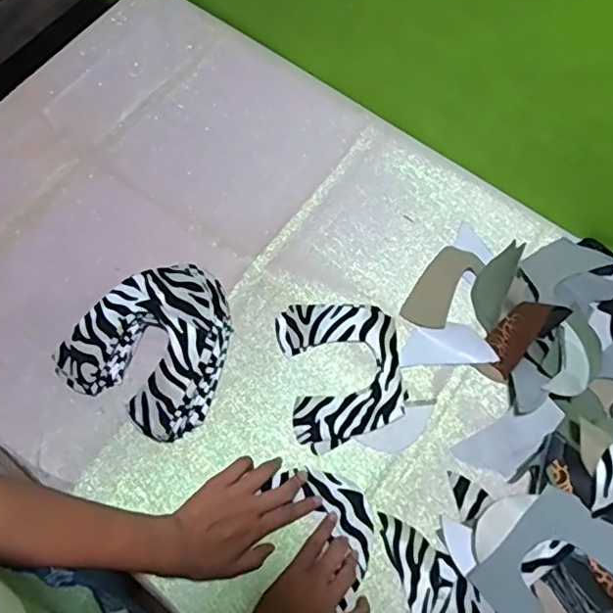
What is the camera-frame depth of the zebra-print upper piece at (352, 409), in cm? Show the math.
Edges: (323, 305), (323, 454)
Physical span across the view ~ 16.9 cm
Apparent span = 454 - 305 = 149 px
Focal length ~ 570 px
Depth = focal length * physical span / apparent span = 570 * 16.9 / 149 = 64.7 cm
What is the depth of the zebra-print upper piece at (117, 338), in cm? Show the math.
Edges: (219, 282), (131, 420)
Physical span across the view ~ 18.4 cm
Apparent span = sqrt((219 - 131)**2 + (420 - 282)**2) = 164 px
Depth = focal length * physical span / apparent span = 570 * 18.4 / 164 = 64.0 cm
